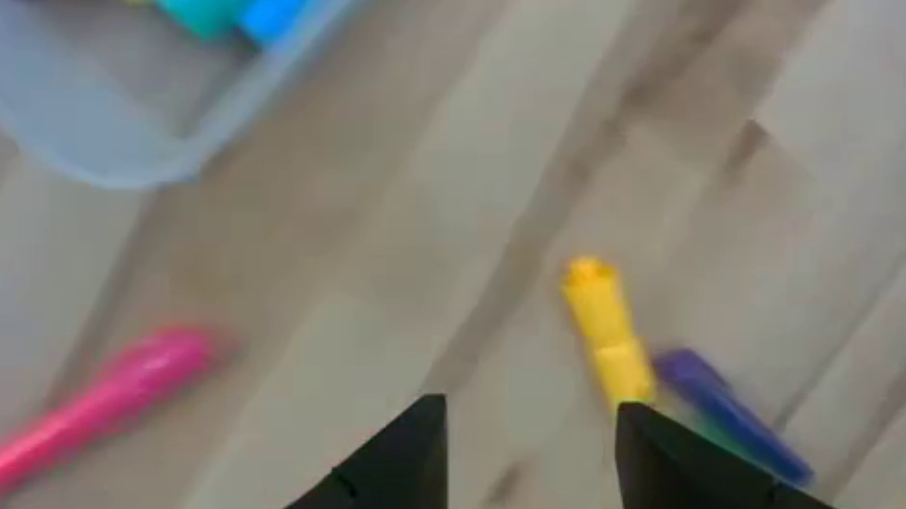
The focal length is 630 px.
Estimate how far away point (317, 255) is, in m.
0.187
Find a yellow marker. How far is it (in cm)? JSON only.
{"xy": [604, 332], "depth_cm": 20.8}
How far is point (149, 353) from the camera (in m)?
0.182
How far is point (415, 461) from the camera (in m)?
0.080
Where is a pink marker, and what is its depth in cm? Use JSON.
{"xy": [81, 413], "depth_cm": 17.9}
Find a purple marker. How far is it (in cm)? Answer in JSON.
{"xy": [731, 413], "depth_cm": 22.7}
